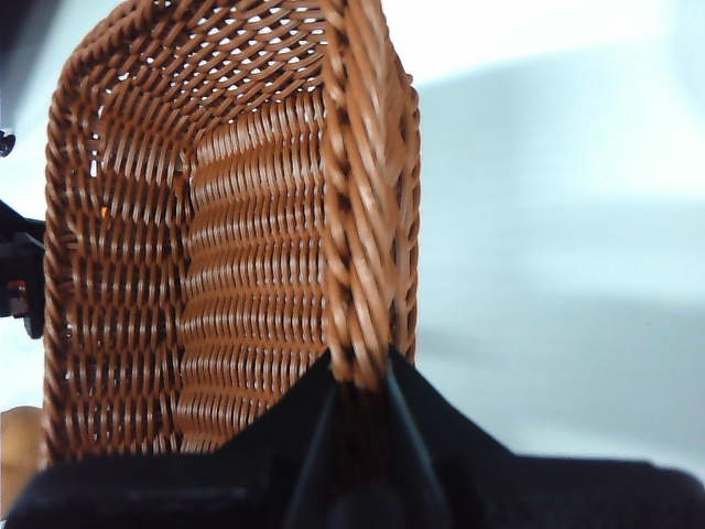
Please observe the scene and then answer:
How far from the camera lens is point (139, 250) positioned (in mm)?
248

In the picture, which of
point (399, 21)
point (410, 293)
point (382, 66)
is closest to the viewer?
point (382, 66)

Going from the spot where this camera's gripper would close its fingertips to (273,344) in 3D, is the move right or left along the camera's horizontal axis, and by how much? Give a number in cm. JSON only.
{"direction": "left", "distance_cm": 3.8}

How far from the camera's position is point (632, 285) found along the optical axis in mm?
243

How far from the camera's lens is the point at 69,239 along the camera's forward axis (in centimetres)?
23.0

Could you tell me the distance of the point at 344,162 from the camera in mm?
117

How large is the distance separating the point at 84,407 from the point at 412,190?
179 mm

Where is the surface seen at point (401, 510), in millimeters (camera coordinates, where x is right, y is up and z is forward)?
(8, -49, 99)

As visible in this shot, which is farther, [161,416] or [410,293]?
[161,416]

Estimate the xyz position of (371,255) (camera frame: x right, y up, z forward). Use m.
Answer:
(0.002, 0.002, 0.112)

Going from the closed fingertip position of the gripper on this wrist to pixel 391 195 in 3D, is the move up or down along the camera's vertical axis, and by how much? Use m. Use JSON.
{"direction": "up", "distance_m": 0.046}

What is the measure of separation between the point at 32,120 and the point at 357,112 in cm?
59.2

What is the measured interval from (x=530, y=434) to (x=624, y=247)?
0.10 metres

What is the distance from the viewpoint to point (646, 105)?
0.872 ft

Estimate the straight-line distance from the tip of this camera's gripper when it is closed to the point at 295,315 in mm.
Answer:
87

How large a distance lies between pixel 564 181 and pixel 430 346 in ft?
0.39

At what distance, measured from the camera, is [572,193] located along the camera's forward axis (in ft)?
0.88

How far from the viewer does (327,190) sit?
118 millimetres

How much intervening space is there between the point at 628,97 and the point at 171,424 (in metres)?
0.29

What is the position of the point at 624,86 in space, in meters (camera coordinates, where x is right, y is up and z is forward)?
(0.144, 0.097, 0.274)

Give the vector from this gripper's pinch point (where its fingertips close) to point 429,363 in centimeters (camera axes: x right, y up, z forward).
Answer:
(3.7, -2.6, 15.4)

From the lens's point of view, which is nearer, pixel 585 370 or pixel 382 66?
pixel 382 66

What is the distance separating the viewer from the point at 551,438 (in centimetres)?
23.9

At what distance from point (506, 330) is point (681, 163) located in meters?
0.12

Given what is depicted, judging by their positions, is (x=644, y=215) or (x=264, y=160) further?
(x=644, y=215)

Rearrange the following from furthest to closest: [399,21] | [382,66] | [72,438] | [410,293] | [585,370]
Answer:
[399,21] > [585,370] > [72,438] > [410,293] > [382,66]

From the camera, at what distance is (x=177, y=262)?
257 millimetres
